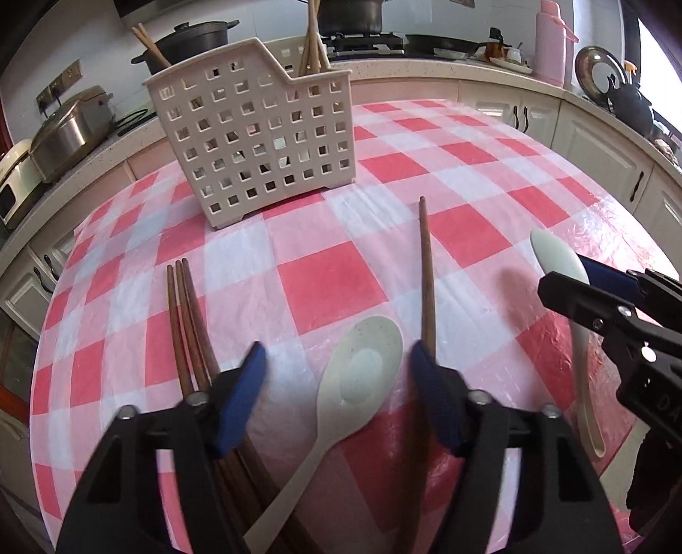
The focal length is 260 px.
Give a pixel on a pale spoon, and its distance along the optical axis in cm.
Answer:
(362, 375), 12.6 cm

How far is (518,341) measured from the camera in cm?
12.7

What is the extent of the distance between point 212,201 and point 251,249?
57 mm

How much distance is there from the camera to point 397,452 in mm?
101

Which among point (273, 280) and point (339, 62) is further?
point (339, 62)

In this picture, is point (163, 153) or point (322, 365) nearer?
point (322, 365)

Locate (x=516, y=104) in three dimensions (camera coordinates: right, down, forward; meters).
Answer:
(0.546, -0.538, 0.557)

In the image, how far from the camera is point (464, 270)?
0.537ft

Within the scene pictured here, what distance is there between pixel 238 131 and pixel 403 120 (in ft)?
0.985

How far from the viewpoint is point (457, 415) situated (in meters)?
0.069

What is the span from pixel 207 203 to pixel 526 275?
253 millimetres

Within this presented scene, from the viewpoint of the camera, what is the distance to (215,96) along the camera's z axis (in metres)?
0.137

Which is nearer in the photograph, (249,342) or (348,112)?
(249,342)

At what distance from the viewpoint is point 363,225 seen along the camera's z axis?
200 mm

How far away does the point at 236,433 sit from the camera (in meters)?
0.071

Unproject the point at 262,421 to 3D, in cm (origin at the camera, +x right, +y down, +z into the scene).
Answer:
(-4.0, 7.3, 11.6)

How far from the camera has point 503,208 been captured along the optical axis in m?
0.202

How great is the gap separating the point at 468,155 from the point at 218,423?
0.339 metres
